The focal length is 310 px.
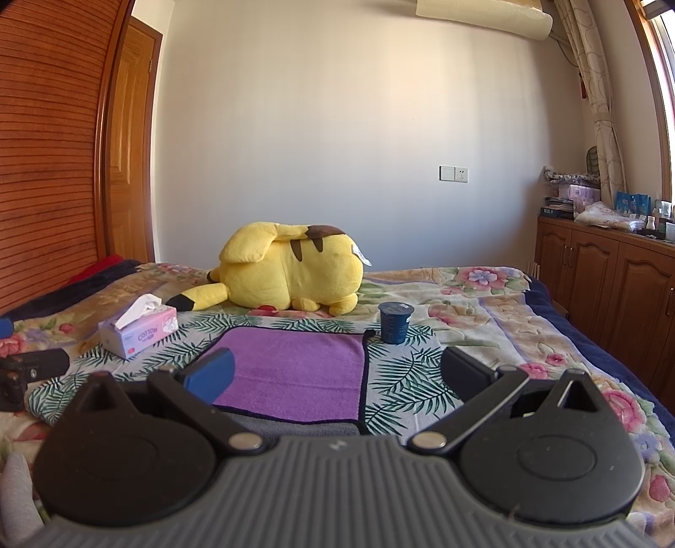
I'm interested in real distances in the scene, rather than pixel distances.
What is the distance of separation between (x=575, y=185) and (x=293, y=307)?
158.8 centimetres

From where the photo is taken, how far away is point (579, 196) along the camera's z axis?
1268mm

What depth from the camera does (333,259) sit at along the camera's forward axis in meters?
0.76

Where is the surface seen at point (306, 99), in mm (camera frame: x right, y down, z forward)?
(-184, -1011, 1582)

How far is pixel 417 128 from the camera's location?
5.165 feet

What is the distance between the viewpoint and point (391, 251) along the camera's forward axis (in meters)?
1.77

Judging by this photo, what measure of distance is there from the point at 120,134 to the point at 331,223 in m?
1.41

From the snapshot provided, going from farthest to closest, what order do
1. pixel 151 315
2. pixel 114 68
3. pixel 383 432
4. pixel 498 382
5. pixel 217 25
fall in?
pixel 217 25, pixel 114 68, pixel 151 315, pixel 383 432, pixel 498 382

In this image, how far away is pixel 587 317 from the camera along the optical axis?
111.2 centimetres

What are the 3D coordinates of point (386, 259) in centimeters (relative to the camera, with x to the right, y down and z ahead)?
(27.5, -9.9, 178.3)

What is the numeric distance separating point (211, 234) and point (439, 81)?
5.478 ft

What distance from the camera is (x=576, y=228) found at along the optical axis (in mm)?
1214

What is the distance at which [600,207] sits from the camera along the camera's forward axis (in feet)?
3.71

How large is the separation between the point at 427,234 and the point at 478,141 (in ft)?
2.09

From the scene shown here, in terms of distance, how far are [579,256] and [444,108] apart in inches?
42.62

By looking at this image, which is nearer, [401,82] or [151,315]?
[151,315]

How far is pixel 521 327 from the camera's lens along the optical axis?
657mm

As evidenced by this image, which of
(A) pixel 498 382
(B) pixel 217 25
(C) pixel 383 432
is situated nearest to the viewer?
(A) pixel 498 382

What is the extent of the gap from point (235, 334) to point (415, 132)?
1.50 metres

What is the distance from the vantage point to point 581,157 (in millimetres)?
1460

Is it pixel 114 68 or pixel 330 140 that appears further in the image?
pixel 330 140

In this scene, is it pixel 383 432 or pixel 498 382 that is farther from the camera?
pixel 383 432

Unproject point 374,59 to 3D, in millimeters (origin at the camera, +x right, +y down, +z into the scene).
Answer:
(208, -1247, 1479)
